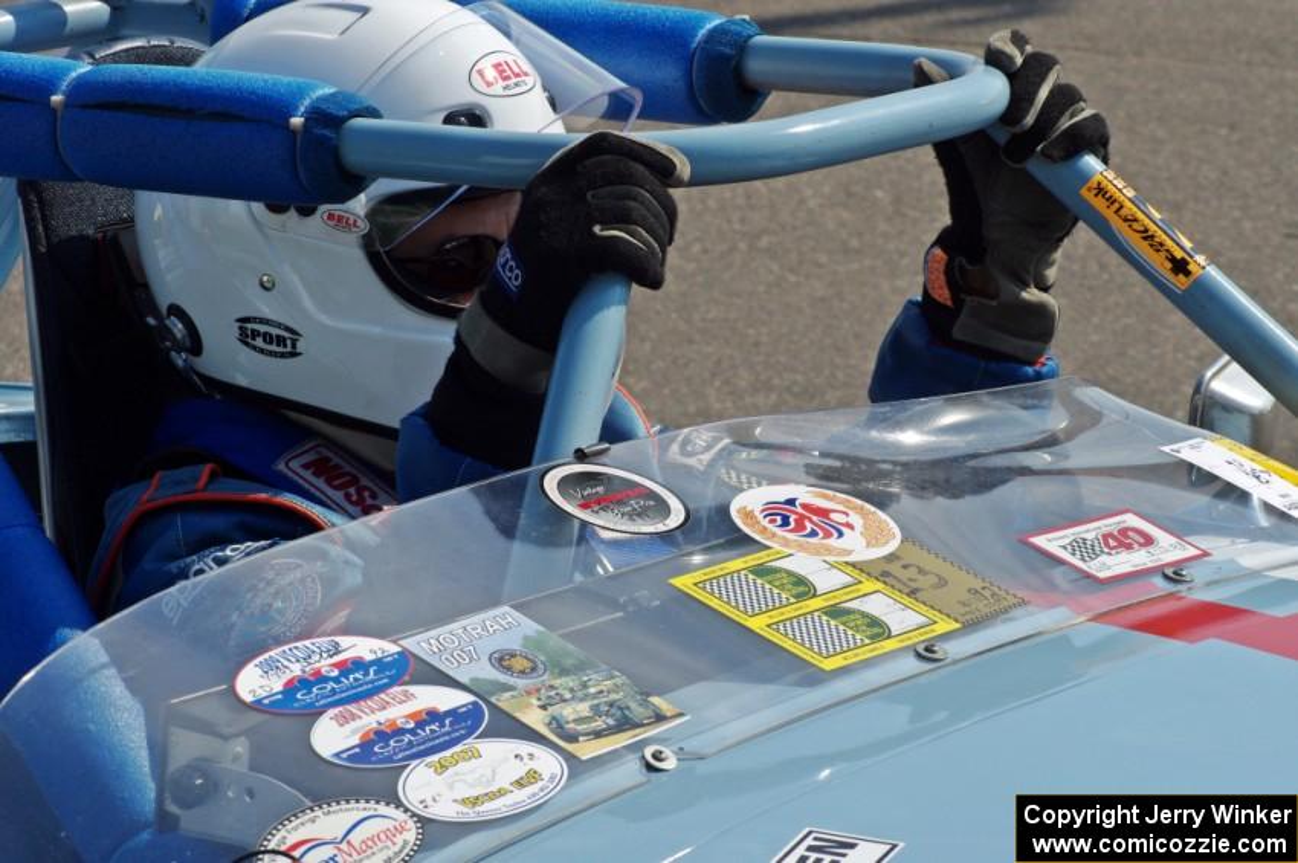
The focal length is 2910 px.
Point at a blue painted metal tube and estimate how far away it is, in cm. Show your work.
Location: (715, 142)
Opposite edges: (348, 165), (1008, 96)
Size in pixels = sqrt((1008 - 348)^2 + (165 - 96)^2) = 664 px
Physical size: about 40.9 cm
Distance from the camera = focal length * physical size / size in pixels = 2910 * 40.9 / 664 = 179.2 cm
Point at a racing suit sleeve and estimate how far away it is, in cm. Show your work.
Location: (464, 469)
Opposite edges: (397, 466), (645, 417)
Size in pixels = sqrt((645 - 397)^2 + (466 - 417)^2) = 253 px
Physical size: about 17.3 cm
Distance from the camera = focal length * physical size / size in pixels = 2910 * 17.3 / 253 = 199.0 cm
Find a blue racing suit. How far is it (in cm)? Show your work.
Location: (333, 483)
Opposite edges: (112, 521), (1051, 361)
Size in pixels = sqrt((1051 - 112)^2 + (521 - 361)^2) = 953 px
Physical size: about 69.6 cm
Distance from the camera = focal length * physical size / size in pixels = 2910 * 69.6 / 953 = 212.5 cm
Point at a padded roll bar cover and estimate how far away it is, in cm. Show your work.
Location: (209, 133)
Opposite edges: (60, 121), (377, 115)
Size in pixels = sqrt((377 - 60)^2 + (121 - 115)^2) = 317 px
Physical size: about 19.8 cm
Distance from the camera = focal length * physical size / size in pixels = 2910 * 19.8 / 317 = 181.8 cm
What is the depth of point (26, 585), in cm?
190.4
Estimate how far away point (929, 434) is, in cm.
189.4
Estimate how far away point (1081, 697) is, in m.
1.608
